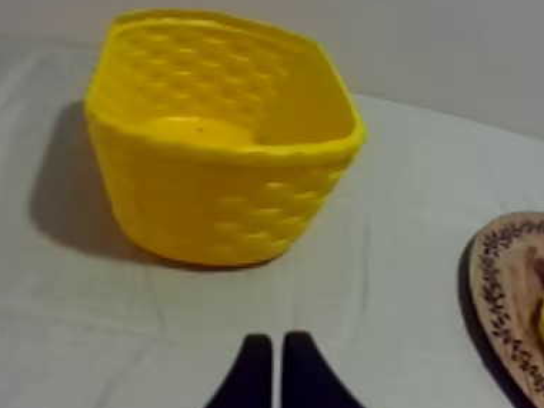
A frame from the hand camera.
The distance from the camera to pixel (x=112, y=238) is 407 millimetres.
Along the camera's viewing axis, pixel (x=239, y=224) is 368 millimetres out.
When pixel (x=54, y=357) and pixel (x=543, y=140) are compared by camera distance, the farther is pixel (x=543, y=140).
